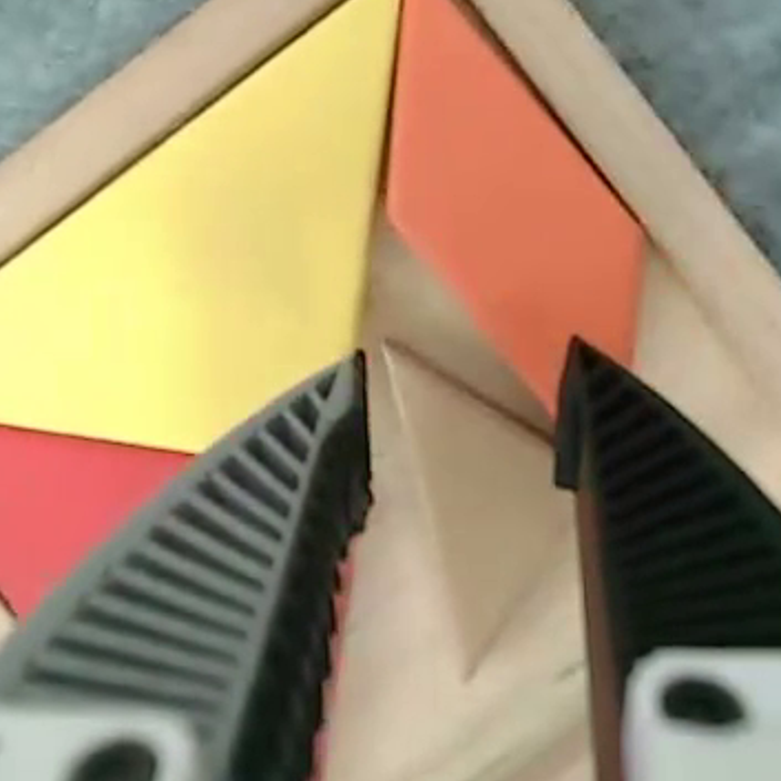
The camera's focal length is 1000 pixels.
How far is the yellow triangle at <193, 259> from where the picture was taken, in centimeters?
12.7 centimeters.
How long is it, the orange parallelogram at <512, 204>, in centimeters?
4.7 centimeters.
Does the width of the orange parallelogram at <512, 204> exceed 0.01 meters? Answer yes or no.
Yes.
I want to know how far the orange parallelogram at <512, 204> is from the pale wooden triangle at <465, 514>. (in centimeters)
4.1 centimeters.
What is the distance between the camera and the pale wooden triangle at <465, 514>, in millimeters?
132 millimeters.
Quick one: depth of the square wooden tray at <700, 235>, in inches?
5.1 inches.
